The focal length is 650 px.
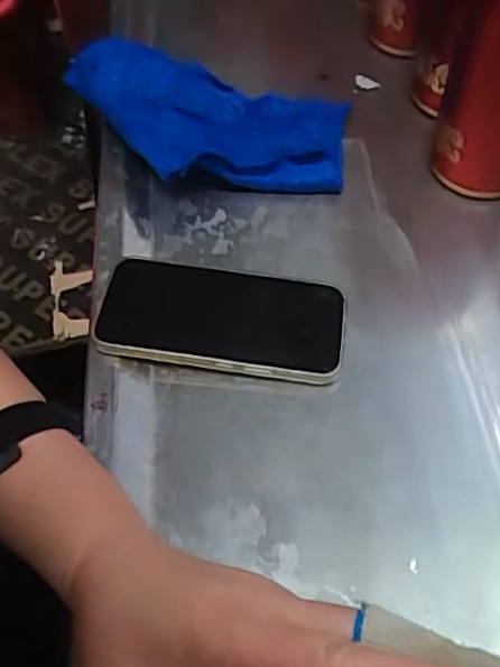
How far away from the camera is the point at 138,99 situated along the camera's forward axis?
48.8 centimetres

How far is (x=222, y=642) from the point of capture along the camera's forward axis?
23.9 cm

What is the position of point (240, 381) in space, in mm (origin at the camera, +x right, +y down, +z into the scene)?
(-6, 30, 405)

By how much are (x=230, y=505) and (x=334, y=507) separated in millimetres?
57

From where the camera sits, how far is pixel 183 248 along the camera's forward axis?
0.46 meters

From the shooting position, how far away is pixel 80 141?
0.73 meters

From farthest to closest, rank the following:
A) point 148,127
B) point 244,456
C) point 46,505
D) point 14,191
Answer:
point 14,191 → point 148,127 → point 244,456 → point 46,505

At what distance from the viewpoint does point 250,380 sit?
403 mm

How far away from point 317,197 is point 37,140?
0.42 meters

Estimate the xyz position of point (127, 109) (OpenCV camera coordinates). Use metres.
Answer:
(-0.092, -0.168, 0.483)

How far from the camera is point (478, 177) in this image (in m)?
0.47

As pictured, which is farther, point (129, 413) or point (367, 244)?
point (367, 244)

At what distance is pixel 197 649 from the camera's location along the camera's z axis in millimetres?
240

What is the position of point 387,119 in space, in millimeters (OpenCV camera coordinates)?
(114, -177, 533)

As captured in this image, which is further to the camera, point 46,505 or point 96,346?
point 96,346

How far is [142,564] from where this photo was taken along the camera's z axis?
0.910 feet

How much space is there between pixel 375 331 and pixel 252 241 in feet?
0.37

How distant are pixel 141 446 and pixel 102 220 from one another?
0.18m

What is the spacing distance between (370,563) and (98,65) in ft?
1.34

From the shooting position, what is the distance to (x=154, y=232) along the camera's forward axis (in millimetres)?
469

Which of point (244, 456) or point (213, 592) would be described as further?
point (244, 456)

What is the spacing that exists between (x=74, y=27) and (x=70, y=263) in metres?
0.41

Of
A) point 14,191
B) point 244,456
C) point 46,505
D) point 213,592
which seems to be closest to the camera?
point 213,592
